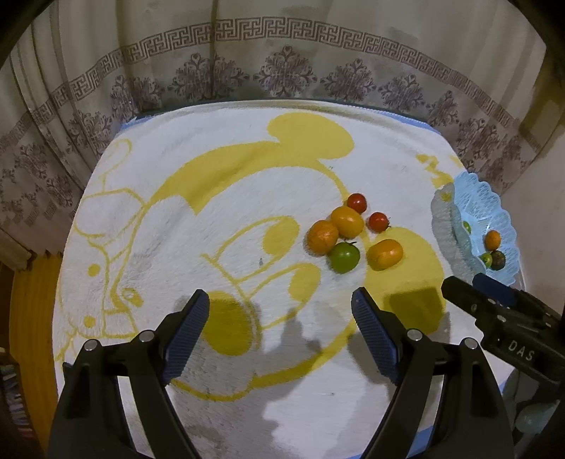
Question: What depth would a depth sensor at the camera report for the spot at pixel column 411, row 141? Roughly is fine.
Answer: 36 cm

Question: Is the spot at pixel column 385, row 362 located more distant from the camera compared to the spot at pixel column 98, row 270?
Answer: Nope

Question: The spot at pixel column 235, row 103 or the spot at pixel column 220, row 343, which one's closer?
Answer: The spot at pixel column 220, row 343

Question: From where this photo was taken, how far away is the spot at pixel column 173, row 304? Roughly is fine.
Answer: 21 cm

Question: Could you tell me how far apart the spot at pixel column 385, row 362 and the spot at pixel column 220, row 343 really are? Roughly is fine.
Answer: 18 cm

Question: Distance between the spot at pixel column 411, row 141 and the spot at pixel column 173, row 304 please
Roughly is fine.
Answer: 50 cm

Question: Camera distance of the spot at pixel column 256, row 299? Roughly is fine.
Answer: 23 cm

